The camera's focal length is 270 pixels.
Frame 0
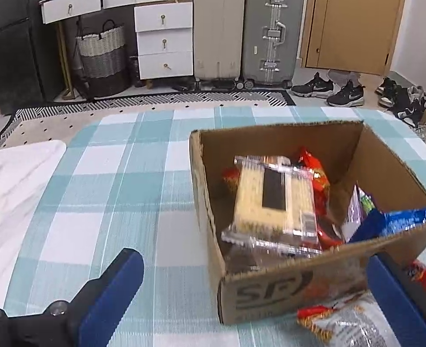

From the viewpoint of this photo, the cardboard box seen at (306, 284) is 0.21 m away.
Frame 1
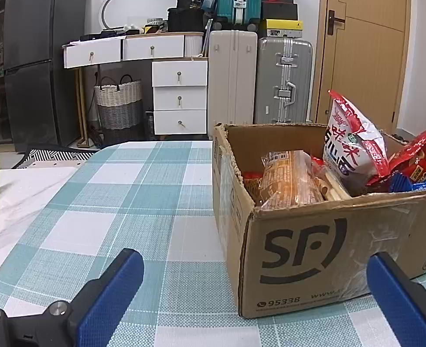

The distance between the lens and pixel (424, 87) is 2.24 m.
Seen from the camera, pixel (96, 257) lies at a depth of 0.29 m.
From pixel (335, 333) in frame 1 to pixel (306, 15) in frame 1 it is 2.57 m.
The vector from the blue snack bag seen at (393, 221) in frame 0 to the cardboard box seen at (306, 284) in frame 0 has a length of 0.10 m.
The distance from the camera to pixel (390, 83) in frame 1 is 2.50 m.
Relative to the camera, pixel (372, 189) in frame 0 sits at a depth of 0.32 m.
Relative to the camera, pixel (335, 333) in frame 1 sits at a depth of 0.19 m.
